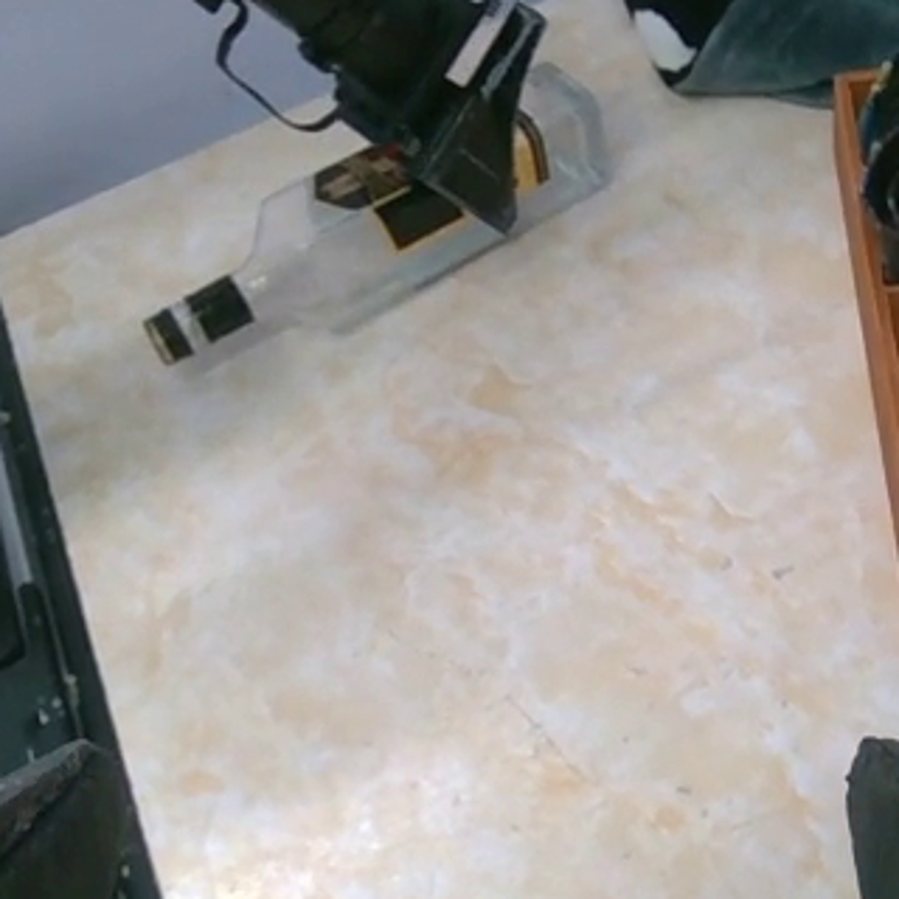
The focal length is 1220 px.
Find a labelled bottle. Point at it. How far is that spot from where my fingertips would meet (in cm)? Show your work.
Where the fingertips would meet: pixel (485, 769), depth ~ 14.9 cm
Labelled bottle: pixel (330, 257), depth ~ 73.6 cm
Forward = object depth - fingertip depth = 73.6 - 14.9 = 58.7 cm
Right of the fingertips ~ -11.0 cm
Down from the fingertips ~ -22.9 cm
Straight-line distance = sqrt(forward**2 + right**2 + down**2) = sqrt(58.7**2 + (-11.0)**2 + (-22.9)**2) = 64.0 cm
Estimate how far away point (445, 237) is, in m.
0.725
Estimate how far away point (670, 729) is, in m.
0.524
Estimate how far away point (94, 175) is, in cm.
87.3
